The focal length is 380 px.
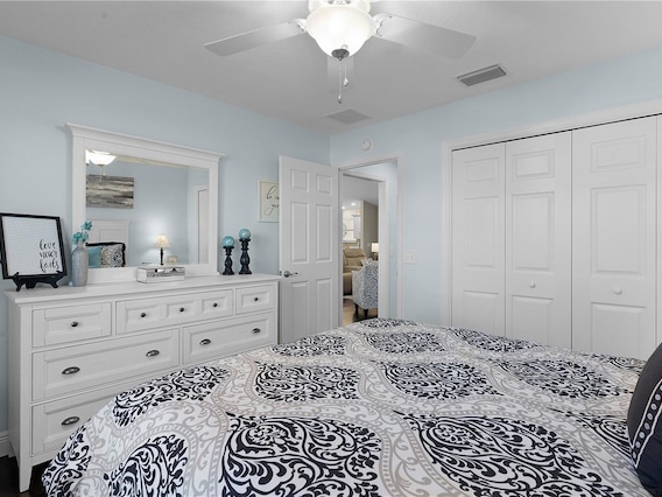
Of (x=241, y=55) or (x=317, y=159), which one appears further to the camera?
(x=317, y=159)

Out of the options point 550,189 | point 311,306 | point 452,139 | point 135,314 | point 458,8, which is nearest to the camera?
point 458,8

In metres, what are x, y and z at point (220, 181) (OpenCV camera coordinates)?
(-0.98, -0.60, 3.42)

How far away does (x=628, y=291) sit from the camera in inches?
97.6

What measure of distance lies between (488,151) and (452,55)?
1.55m

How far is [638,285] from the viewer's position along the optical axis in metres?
2.44

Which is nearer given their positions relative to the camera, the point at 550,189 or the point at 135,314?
the point at 135,314

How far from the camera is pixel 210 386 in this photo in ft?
4.21

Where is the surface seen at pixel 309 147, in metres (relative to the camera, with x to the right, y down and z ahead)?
(-0.23, -1.10, 4.15)

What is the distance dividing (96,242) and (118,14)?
1440 mm

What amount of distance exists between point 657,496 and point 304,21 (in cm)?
192

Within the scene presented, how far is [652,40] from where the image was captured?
2259 millimetres

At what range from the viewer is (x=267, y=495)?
0.77m

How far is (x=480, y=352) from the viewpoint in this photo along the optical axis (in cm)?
167

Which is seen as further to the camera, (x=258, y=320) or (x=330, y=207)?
(x=330, y=207)

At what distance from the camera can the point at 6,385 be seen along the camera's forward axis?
235cm

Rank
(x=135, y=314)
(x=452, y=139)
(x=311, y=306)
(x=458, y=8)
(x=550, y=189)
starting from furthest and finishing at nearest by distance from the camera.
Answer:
(x=311, y=306)
(x=452, y=139)
(x=550, y=189)
(x=135, y=314)
(x=458, y=8)

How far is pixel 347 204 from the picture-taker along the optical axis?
1065 cm

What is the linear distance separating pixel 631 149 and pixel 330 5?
86.2 inches

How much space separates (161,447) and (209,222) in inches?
98.1

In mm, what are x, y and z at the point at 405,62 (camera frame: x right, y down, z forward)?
(509, -1271, 2577)

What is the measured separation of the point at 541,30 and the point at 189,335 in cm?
290

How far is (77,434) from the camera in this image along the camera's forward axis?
53.2 inches
